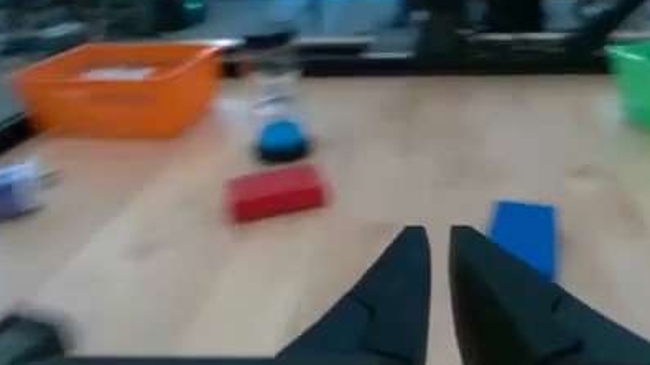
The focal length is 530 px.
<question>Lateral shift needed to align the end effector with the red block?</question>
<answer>Lining my fingers up with the red block takes a sideways move of 3.2 inches to the left.</answer>
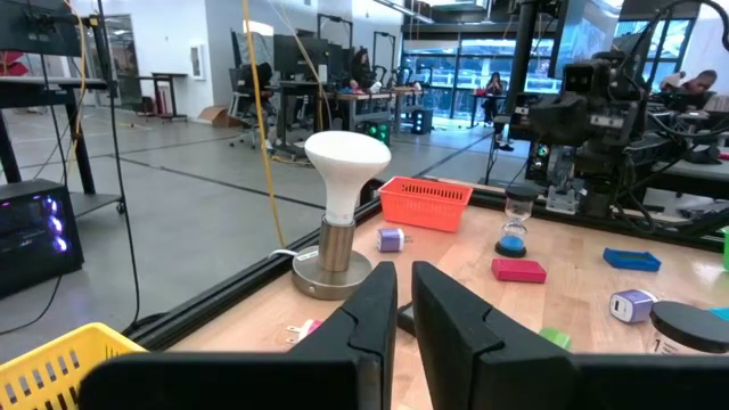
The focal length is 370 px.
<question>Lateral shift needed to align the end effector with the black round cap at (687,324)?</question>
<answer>Lining my fingers up with the black round cap at (687,324) takes a sideways move of 7.9 inches to the right.</answer>
